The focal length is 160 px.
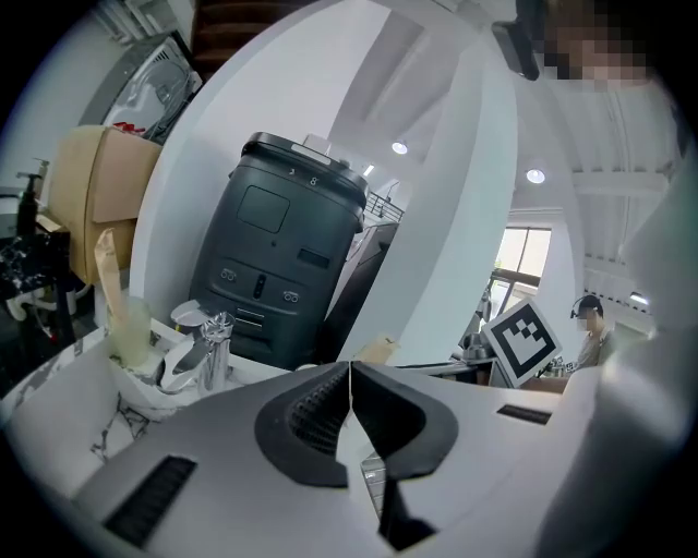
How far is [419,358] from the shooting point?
352mm

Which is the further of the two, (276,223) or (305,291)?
(305,291)

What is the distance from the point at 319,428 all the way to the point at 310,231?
54.3 cm

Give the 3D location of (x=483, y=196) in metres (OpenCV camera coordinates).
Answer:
(0.328, -0.199, 0.303)

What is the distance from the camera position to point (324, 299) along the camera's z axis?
64.4 centimetres

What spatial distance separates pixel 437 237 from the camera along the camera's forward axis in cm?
33.0

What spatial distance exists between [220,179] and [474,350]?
3.316 ft

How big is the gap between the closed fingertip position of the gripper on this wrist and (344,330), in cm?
77.4

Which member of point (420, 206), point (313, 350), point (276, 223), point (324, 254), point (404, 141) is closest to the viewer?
point (420, 206)

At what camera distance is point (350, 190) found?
0.549 metres

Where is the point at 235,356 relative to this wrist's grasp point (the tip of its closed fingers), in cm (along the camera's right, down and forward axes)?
(-21.5, 9.1, 14.4)

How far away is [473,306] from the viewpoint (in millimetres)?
368

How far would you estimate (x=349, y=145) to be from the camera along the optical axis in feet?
14.158

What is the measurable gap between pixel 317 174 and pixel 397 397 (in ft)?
1.994

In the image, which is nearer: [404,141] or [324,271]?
[324,271]

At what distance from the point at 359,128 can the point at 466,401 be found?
6.149 metres

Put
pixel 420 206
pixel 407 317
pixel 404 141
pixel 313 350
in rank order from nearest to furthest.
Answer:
pixel 407 317
pixel 420 206
pixel 313 350
pixel 404 141

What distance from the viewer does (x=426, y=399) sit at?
0.186ft

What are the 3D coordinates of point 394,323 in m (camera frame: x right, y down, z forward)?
(0.111, 0.103, 0.371)

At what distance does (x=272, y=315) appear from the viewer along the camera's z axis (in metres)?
0.561

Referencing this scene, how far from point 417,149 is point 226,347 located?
650.4 cm

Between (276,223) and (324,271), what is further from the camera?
(324,271)

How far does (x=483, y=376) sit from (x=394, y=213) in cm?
657.1

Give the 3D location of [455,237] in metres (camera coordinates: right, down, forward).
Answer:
(0.228, -0.089, 0.305)

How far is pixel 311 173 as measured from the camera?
1.620ft

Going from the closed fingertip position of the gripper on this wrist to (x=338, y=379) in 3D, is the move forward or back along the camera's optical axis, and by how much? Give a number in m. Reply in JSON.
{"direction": "back", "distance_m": 0.021}

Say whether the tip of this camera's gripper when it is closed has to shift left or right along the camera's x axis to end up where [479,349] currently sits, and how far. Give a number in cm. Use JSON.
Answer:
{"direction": "right", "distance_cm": 12.7}
